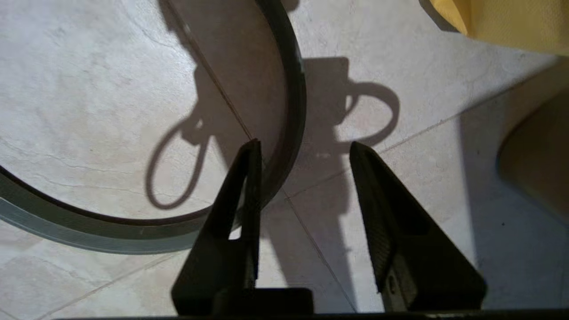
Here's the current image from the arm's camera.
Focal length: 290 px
For point (x=144, y=279) versus point (x=128, y=120), closer to the camera is point (x=128, y=120).
From point (x=128, y=120) to point (x=142, y=242) it is eleven centimetres.
The distance between the lens and point (x=518, y=289) is forty-five centimetres.
From the lens, point (x=514, y=58) is about twenty-six centimetres away.
The Euclidean distance from point (x=194, y=74) to point (x=514, y=58) measures twenty-eight centimetres.
Of point (x=194, y=74) and point (x=142, y=242), the shallower in depth is point (x=194, y=74).
